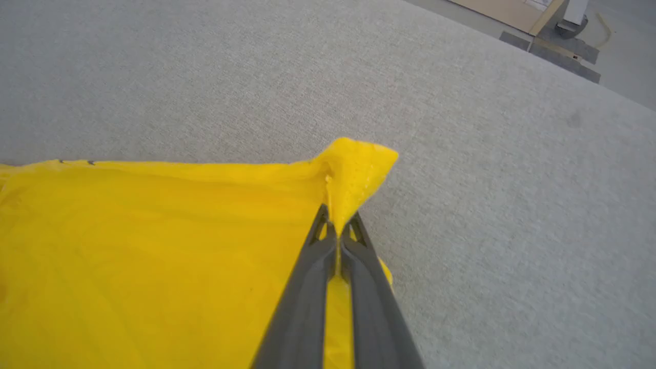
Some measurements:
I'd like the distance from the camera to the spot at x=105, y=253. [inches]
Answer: 6.8
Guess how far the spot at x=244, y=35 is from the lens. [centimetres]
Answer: 23.0
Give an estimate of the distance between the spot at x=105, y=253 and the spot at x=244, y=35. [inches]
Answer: 8.2
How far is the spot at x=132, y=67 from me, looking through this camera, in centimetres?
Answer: 23.0
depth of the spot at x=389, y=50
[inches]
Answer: 8.6
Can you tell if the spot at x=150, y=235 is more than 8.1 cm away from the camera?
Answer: yes
